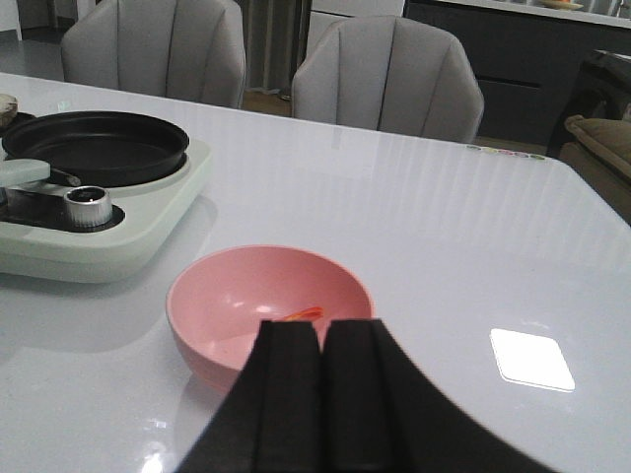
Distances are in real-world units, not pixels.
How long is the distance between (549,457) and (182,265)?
12.31 inches

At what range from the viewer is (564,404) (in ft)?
1.132

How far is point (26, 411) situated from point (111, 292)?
0.384 feet

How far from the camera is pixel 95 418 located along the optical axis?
289mm

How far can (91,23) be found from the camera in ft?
4.099

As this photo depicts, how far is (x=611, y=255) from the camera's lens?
55.9cm

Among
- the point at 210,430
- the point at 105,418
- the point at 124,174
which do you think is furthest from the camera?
the point at 124,174

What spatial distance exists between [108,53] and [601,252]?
1.236 m

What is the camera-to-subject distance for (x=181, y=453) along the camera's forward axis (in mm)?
275

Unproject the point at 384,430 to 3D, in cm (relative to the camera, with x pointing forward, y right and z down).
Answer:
(7.9, 1.2, 3.3)

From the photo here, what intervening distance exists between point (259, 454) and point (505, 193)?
679 mm

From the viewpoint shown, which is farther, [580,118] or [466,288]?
[580,118]

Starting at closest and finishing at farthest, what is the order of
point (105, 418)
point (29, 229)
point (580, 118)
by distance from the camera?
point (105, 418) → point (29, 229) → point (580, 118)

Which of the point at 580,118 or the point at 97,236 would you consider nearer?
the point at 97,236

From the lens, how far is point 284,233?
511mm

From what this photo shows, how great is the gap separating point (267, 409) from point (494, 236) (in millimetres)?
529

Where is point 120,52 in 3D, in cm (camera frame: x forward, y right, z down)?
(130.9, -51.4, -46.1)

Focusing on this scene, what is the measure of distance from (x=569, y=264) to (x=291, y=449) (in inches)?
20.98

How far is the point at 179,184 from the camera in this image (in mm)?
444

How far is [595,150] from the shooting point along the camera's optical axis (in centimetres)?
142.2

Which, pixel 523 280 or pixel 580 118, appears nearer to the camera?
pixel 523 280

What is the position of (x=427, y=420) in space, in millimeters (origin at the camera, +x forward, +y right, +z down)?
(74, 17, 30)

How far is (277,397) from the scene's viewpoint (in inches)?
3.34
